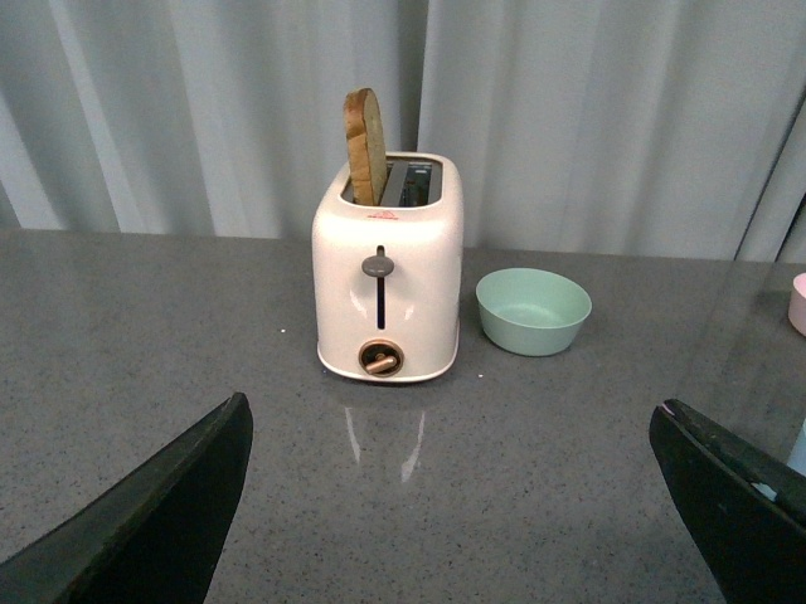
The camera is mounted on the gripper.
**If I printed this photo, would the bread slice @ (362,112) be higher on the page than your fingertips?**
Yes.

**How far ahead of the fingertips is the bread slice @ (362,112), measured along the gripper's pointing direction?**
36.2 cm.

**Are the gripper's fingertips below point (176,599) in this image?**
No.

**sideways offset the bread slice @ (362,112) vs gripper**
Left 4.2 cm.

